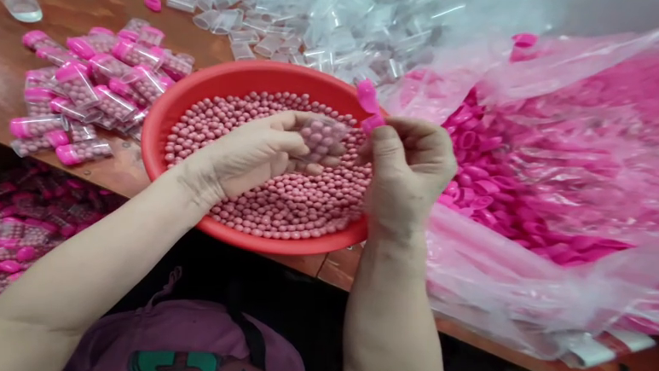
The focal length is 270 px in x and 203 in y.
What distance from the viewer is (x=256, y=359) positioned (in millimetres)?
291

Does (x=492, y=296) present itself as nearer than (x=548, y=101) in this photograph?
Yes

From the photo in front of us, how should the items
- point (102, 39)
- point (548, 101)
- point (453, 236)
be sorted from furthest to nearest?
1. point (548, 101)
2. point (453, 236)
3. point (102, 39)

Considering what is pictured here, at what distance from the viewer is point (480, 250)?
1.644ft

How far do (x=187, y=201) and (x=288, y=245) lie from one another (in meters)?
0.12

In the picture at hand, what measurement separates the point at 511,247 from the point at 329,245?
1.066ft

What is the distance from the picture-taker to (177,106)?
0.29 m

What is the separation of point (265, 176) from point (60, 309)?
0.756 ft

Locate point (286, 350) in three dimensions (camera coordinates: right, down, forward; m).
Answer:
(-0.055, 0.322, 0.380)

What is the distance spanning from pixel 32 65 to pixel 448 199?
2.431 feet

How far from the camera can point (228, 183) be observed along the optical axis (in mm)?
223

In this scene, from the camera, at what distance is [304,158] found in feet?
0.94

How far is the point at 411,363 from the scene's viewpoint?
289 millimetres

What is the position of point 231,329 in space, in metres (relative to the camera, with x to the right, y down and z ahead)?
(-0.116, 0.246, 0.311)

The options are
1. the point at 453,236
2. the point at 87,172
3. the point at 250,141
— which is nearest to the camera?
the point at 250,141

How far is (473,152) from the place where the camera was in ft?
2.03

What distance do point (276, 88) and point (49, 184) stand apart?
0.59m

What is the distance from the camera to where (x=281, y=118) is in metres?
0.26

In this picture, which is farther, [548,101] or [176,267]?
[548,101]

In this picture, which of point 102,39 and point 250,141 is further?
point 102,39

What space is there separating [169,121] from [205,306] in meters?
0.36

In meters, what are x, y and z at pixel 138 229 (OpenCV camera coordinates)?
(-0.143, 0.044, 0.172)

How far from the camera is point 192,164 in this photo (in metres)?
0.20
